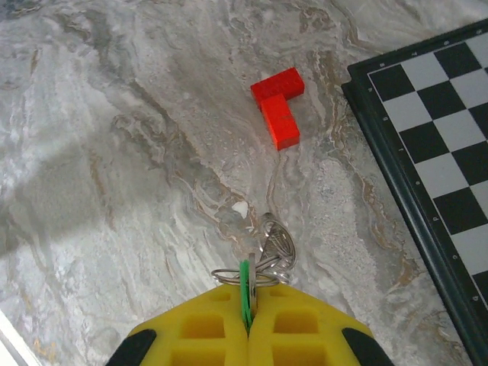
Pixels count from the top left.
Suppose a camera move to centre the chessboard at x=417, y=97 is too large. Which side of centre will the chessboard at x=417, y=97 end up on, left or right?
Left.

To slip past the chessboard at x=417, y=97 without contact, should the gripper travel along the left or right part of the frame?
Left.

